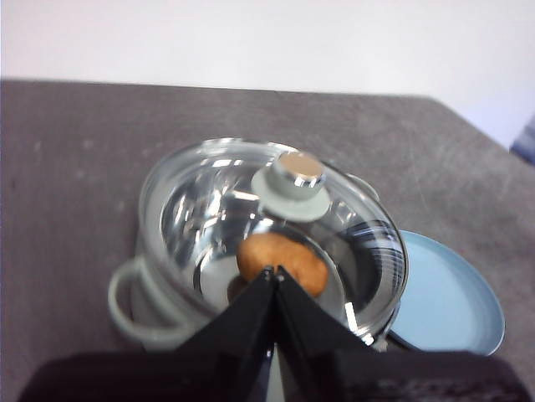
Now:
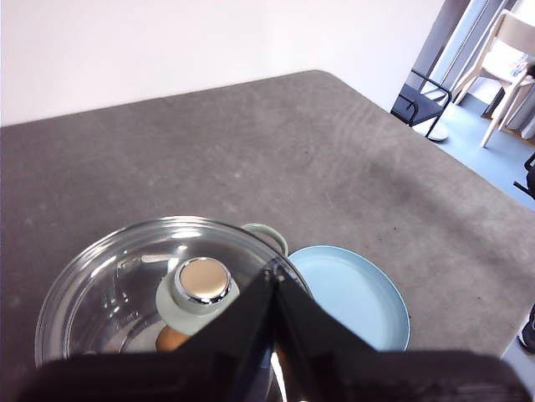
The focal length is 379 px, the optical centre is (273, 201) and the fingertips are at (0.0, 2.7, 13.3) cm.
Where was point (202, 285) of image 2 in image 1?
[298, 169]
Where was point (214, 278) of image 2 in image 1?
[310, 168]
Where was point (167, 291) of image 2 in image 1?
[263, 178]
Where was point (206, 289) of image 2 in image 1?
[302, 173]
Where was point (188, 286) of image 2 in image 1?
[286, 165]
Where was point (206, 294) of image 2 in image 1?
[301, 175]
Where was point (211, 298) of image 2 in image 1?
[304, 181]
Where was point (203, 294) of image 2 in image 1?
[299, 174]
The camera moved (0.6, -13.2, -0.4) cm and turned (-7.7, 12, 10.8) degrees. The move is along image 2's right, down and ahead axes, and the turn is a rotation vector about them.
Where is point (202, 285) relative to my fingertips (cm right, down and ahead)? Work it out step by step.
Match in image 1: (298, 169)
Lens distortion: small
Corrected for the turn = (298, 169) rotated by (7.7, -12, -10.8) degrees = (207, 120)
Parallax in y = 120 - 285 = -165 px
Pixels from centre = 120 - 201 = -81 px
Depth = (focal length * move down - pixels from centre * move ahead) / parallax = (379 * (-13.2) - (-81) * (-0.4)) / (-165) = (-5002.8 - 32.4) / (-165) = -5035.2 / (-165) = 30.5 cm
Right of the camera = (x - centre x) * depth / focal length = (202 - 273) * 30.5 / 379 = -5.7 cm
Down from the camera = (y - centre y) * depth / focal length = (285 - 201) * 30.5 / 379 = 6.8 cm
From the fingertips = (right, down, depth) - fingertips = (-5.7, 6.8, 30.5) - (0.0, 2.7, 13.3) = (-5.7, 4.1, 17.2) cm
Would closing now pinch that exact spot? no
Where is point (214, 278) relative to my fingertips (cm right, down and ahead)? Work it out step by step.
Match in image 1: (310, 168)
Lens distortion: small
Corrected for the turn = (310, 168) rotated by (7.7, -12, -10.8) degrees = (219, 117)
Parallax in y = 117 - 278 = -161 px
Pixels from centre = 117 - 201 = -84 px
Depth = (focal length * move down - pixels from centre * move ahead) / parallax = (379 * (-13.2) - (-84) * (-0.4)) / (-161) = (-5002.8 - 33.6) / (-161) = -5036.4 / (-161) = 31.3 cm
Right of the camera = (x - centre x) * depth / focal length = (214 - 273) * 31.3 / 379 = -4.9 cm
Down from the camera = (y - centre y) * depth / focal length = (278 - 201) * 31.3 / 379 = 6.4 cm
From the fingertips = (right, down, depth) - fingertips = (-4.9, 6.4, 31.3) - (0.0, 2.7, 13.3) = (-4.9, 3.7, 18.0) cm
Would closing now pinch that exact spot? no
